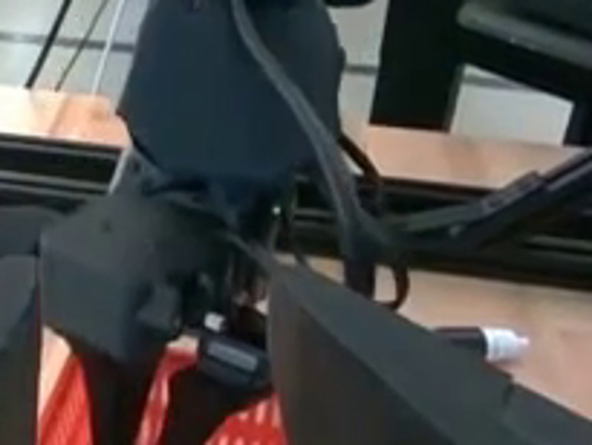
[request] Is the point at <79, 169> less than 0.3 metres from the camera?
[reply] No
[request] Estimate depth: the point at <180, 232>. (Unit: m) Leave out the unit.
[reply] 0.319
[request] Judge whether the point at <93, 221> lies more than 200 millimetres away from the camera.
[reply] Yes
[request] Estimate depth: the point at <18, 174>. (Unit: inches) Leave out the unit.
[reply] 23.5
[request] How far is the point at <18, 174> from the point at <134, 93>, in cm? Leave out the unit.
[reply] 35.4
